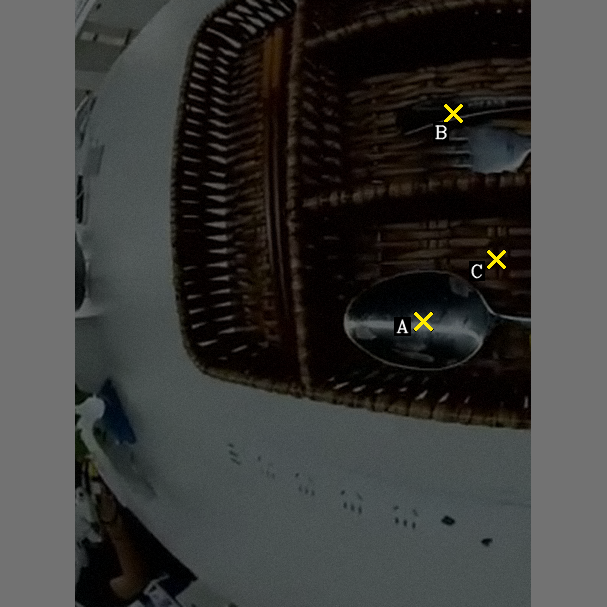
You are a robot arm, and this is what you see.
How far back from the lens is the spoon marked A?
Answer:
In camera coordinates, the spoon marked A has a depth of 11.1 centimetres.
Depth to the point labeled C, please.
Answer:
The image puts the point labeled C at a depth of 11.9 centimetres.
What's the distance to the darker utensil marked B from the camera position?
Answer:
The darker utensil marked B is at a depth of 11.4 centimetres.
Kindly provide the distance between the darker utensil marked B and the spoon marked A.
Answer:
The vector from the darker utensil marked B to the spoon marked A has a length of 9.4 centimetres.
